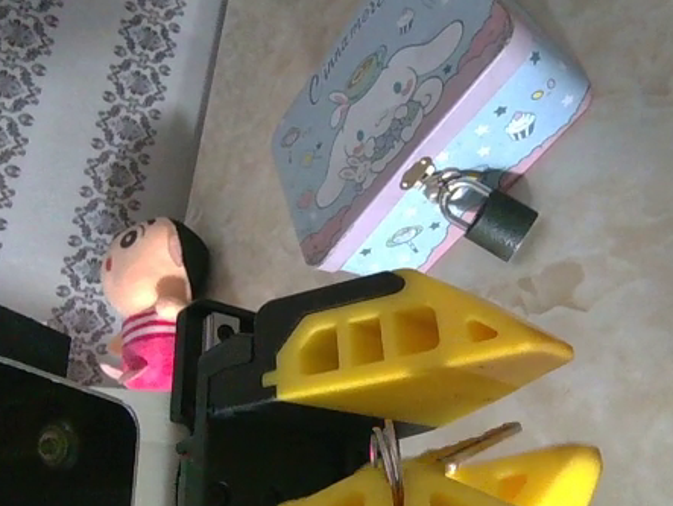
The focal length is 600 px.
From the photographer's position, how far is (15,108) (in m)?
0.696

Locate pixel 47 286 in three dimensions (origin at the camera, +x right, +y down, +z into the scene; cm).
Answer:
(-32.6, 3.9, 70.6)

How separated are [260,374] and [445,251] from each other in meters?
0.245

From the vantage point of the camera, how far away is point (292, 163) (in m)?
0.394

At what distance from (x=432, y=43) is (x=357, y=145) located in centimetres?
6.8

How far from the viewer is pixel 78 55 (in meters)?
0.736

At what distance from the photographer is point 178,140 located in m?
0.802

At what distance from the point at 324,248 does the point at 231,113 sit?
15.63 inches

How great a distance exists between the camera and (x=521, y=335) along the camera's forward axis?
0.115 meters

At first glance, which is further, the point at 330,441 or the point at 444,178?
the point at 444,178

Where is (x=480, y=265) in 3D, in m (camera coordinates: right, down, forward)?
(0.085, 0.007, 0.344)

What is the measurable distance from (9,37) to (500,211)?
24.55 inches

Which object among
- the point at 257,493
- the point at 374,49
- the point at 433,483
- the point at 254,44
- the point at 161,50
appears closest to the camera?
the point at 433,483

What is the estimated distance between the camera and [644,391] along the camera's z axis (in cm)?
25.0

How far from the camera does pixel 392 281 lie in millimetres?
135

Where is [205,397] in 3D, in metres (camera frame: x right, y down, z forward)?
(-0.032, 0.036, 0.149)

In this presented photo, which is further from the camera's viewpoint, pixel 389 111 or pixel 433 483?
pixel 389 111

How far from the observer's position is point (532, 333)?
0.115 metres

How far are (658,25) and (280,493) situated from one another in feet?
0.925

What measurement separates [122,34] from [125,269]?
0.339m

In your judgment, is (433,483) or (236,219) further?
(236,219)

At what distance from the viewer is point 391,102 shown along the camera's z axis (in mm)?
324

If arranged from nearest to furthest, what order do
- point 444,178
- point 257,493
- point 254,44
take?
point 257,493 < point 444,178 < point 254,44
